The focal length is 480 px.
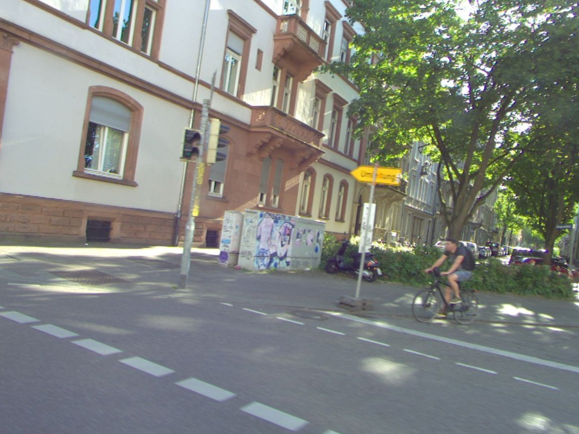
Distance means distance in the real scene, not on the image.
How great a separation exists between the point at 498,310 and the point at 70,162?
12427 mm

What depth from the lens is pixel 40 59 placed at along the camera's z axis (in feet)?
37.3

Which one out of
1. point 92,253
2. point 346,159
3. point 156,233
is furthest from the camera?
point 346,159

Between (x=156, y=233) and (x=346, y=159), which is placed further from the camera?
(x=346, y=159)

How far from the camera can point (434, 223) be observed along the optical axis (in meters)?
54.8

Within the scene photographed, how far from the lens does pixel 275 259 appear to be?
1387 cm

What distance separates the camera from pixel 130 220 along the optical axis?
14.4 meters

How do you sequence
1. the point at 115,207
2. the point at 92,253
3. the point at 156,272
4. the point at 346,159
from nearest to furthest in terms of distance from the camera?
1. the point at 156,272
2. the point at 92,253
3. the point at 115,207
4. the point at 346,159

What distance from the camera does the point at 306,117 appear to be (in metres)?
23.7

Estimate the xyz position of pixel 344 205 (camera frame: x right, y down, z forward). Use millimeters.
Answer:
(3366, -703, 29932)

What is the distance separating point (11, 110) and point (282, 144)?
38.3 ft

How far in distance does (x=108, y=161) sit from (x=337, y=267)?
25.7 feet

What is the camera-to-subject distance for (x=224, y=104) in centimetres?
1780

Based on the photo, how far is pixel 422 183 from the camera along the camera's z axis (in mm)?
46534

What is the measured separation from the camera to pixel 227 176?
18.6 m

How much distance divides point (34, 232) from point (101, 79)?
175 inches

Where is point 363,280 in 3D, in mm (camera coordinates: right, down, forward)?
(2299, 1911, 15084)

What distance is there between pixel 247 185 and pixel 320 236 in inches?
197

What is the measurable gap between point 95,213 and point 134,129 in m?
2.84

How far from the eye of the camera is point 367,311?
33.9 ft

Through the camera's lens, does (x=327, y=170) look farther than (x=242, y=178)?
Yes

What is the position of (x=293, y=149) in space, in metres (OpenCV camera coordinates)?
(0.18, -3.06, 22.49)

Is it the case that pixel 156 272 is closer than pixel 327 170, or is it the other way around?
pixel 156 272
